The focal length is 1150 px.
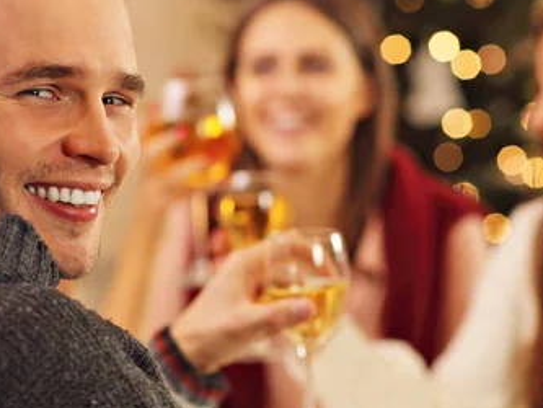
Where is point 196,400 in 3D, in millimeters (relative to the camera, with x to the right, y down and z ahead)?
(-75, 197, 1156)

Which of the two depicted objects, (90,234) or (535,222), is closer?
(90,234)

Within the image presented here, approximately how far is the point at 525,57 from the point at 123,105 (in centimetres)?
414

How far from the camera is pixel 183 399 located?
3.75ft

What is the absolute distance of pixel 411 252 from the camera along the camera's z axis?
7.89ft

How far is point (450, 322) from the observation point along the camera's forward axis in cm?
243

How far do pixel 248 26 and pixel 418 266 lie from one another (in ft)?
2.01

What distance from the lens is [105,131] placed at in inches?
25.9

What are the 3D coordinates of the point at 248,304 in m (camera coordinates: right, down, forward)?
(-0.02, 0.10, 1.18)

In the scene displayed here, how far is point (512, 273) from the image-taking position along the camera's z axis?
206 cm

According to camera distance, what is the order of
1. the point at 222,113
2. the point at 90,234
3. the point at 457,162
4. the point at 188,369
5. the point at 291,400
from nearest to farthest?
the point at 90,234 < the point at 188,369 < the point at 222,113 < the point at 291,400 < the point at 457,162

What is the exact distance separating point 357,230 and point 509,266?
0.45m

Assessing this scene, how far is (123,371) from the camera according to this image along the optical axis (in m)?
0.59

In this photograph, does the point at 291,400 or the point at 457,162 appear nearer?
the point at 291,400

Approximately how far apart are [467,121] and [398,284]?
2188 mm

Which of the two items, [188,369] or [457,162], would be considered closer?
[188,369]

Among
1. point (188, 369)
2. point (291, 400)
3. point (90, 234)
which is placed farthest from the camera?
point (291, 400)

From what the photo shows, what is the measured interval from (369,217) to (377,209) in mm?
29

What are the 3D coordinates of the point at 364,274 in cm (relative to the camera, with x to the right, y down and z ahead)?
(19, 15, 241)

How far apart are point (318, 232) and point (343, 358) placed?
0.57 m

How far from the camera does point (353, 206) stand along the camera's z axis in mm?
2453

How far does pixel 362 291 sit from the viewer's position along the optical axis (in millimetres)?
2396

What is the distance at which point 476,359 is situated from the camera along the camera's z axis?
6.37 ft
